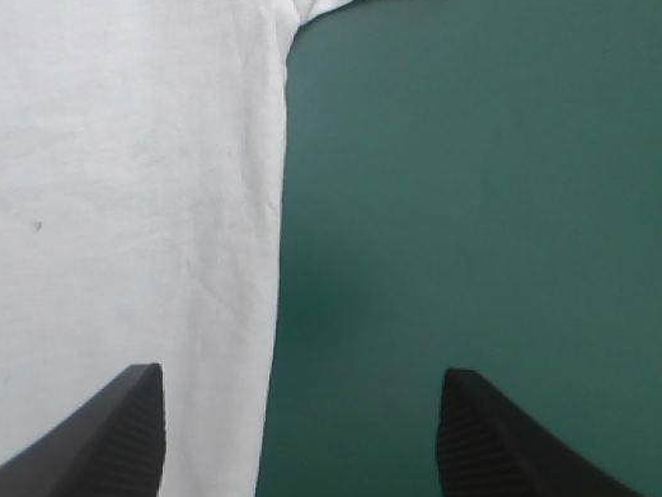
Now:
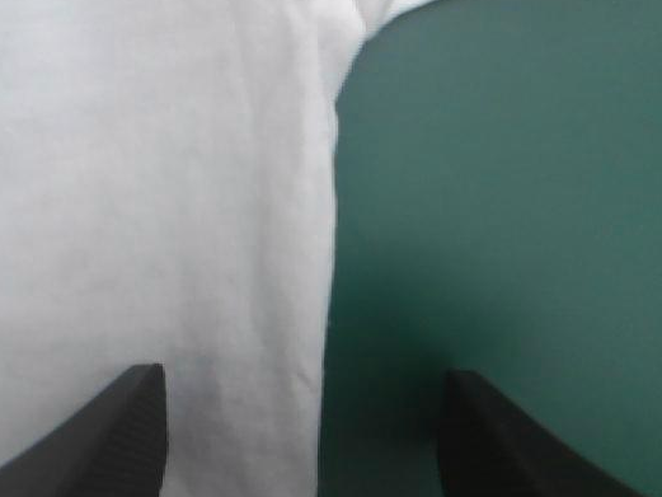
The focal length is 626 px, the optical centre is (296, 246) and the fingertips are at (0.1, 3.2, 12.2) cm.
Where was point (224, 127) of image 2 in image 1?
[225, 70]
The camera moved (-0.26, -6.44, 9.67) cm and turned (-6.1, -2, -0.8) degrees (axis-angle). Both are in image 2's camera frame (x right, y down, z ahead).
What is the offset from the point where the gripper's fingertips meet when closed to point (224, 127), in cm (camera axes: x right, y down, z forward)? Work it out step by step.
Match in image 1: (225, 70)
Lens distortion: small
With the camera's turn undone = (225, 70) rotated by (6.1, 2, 0.8) degrees = (248, -5)
Parallax in y = -5 − 127 = -132 px
Pixels from centre = -5 − 246 = -251 px
Depth = (focal length × move down − pixels from centre × move ahead) / parallax = (626 × (-6.44) − (-251) × 9.67) / (-132) = (-4031.44 − (-2427.17)) / (-132) = -1604.27 / (-132) = 12.2 cm
Right of the camera = (x − centre x) × depth / focal length = (224 − 296) × 12.2 / 626 = -1.4 cm
Down from the camera = (y − centre y) × depth / focal length = (127 − 246) × 12.2 / 626 = -2.3 cm
Offset = (right, down, depth) − fingertips = (-1.4, -2.3, 12.2) − (0.1, 3.2, 12.2) = (-1.5, -5.5, 0.0) cm
Would the fingertips close on that exact spot? no
